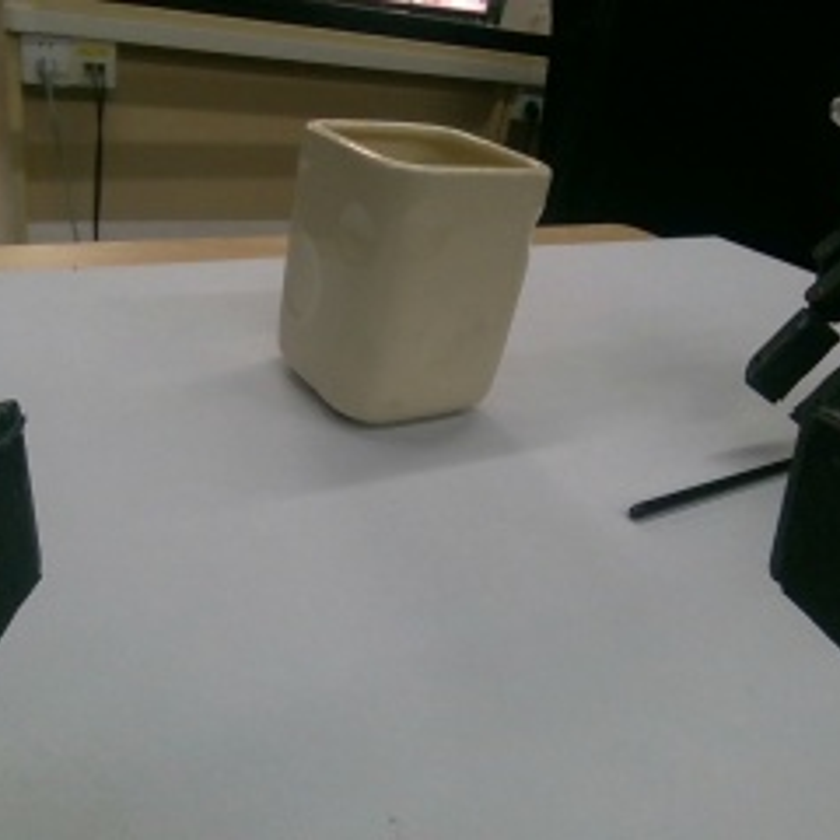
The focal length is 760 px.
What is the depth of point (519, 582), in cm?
24.8
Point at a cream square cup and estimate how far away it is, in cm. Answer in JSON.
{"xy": [421, 201], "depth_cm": 26.4}
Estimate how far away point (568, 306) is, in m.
0.490
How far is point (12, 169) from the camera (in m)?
1.526
